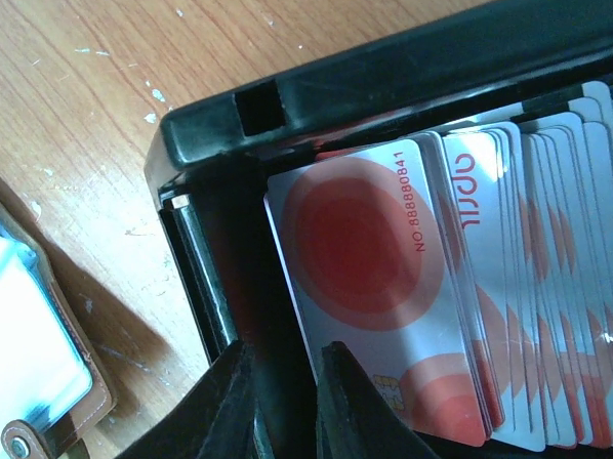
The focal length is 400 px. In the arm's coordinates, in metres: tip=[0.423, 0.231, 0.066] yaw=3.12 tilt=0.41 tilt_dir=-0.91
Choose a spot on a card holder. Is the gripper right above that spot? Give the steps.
Card holder: pixel (85, 414)
Spot straight below the gripper: (314, 313)
Offset right in the picture ≈ -0.094 m
Offset up in the picture ≈ -0.055 m
Picture right, in the arm's axes = (cos(yaw), sin(yaw)) = (cos(3.12), sin(3.12)) = (-1.000, 0.022)
Picture up, in the arm's axes = (-sin(yaw), cos(yaw)) = (-0.022, -1.000)
Move = offset right × picture right + offset up × picture up = -0.094 × (-1.000, 0.022) + (-0.055) × (-0.022, -1.000) = (0.095, 0.053) m
New position = tip + move = (0.423, 0.231) + (0.095, 0.053) = (0.518, 0.284) m
Distance to move = √(0.095² + 0.053²) = 0.109 m
Lined up (within 0.02 m)? 0.109 ≥ 0.02, so no
